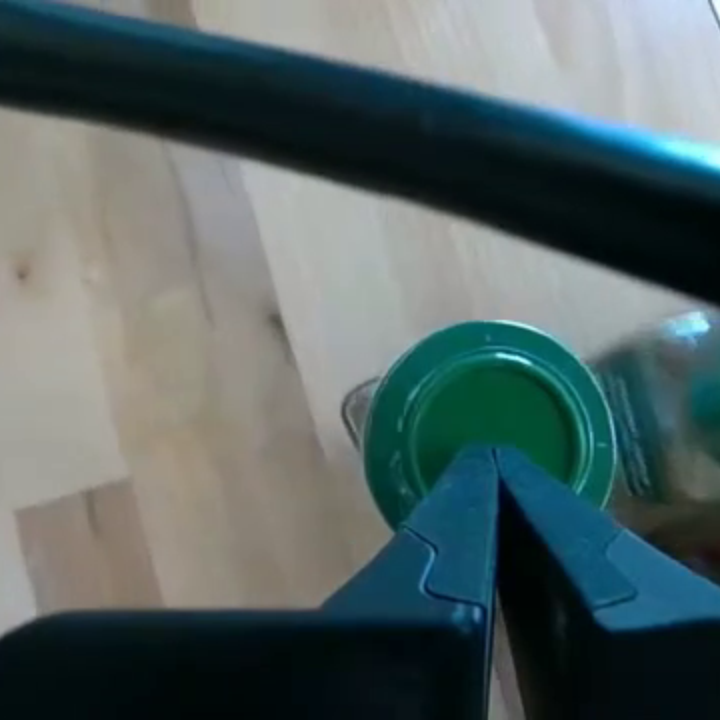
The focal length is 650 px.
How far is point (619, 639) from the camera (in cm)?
5.3
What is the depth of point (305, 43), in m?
0.23
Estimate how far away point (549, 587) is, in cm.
7.1
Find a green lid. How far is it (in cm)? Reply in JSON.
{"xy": [489, 387], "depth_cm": 12.3}
